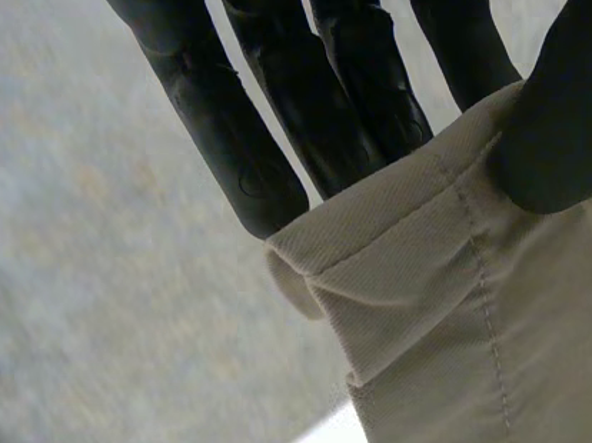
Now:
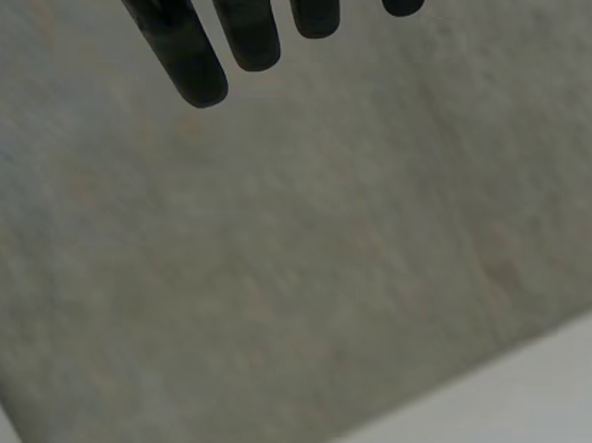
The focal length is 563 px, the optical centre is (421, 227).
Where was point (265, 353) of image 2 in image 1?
[240, 360]
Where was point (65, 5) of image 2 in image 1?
out of view
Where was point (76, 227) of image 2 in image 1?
[39, 280]
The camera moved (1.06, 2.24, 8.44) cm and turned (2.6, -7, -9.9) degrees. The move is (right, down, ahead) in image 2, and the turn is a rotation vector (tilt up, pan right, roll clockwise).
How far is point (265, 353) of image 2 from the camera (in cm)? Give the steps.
Same point in image 1: (240, 360)
Lens distortion: small
Without the rotation = (240, 360) rotated by (-2.6, 7, 9.9) degrees = (290, 356)
Disparity in x = 290 − 265 = 25 px
Pixels from centre = 290 − 421 = -131 px
Depth = (focal length × move right − pixels from centre × move ahead) ÷ disparity = (563 × 1.06 − (-131) × 8.44) ÷ 25 = (596.78 − (-1105.64)) ÷ 25 = 1702.42 ÷ 25 = 68.1 cm
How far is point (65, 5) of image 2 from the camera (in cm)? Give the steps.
Same point in image 1: out of view, so can't triangulate
Estimated depth ≈ 61.5 cm
